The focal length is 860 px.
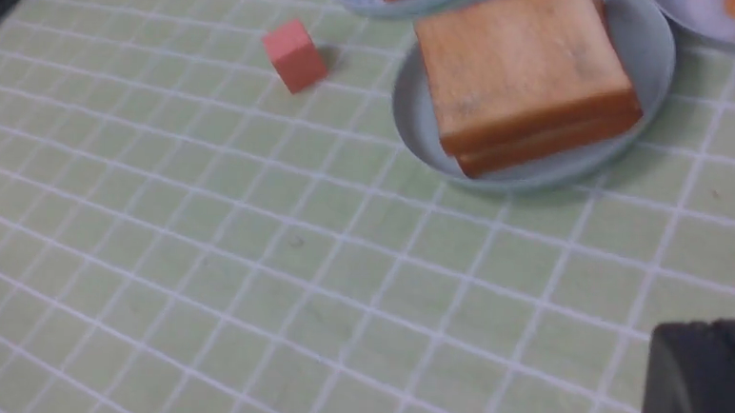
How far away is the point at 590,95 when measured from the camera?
50.2 cm

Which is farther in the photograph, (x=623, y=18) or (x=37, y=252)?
(x=37, y=252)

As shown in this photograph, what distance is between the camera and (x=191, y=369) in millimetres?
550

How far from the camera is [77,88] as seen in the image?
2.617 ft

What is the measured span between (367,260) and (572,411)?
16.4cm

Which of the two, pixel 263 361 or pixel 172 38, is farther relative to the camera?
pixel 172 38

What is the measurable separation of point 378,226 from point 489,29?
0.487 feet

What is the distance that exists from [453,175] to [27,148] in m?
0.427

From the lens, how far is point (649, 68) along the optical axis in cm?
54.4

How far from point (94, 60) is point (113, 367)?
0.357 meters

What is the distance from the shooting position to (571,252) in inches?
19.57

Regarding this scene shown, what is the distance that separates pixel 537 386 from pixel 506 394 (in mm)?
17

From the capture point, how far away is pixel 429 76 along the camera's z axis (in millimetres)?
555

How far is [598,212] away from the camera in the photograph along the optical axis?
19.93 inches

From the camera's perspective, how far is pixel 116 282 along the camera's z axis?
62.5 centimetres

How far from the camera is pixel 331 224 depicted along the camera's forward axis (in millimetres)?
578

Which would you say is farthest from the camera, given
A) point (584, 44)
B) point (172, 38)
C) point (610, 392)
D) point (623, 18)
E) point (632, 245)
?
point (172, 38)

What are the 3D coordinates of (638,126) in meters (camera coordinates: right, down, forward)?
(0.159, -0.047, 0.509)

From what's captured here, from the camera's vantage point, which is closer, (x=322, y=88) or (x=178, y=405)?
(x=178, y=405)

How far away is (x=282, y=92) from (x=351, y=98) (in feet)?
0.216

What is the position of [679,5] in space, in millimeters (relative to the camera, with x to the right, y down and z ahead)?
(205, -133, 568)

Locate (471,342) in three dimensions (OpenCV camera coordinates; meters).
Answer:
(0.058, 0.076, 0.487)

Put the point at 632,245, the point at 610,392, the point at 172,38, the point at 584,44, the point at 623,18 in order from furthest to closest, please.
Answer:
the point at 172,38 > the point at 623,18 > the point at 584,44 > the point at 632,245 > the point at 610,392
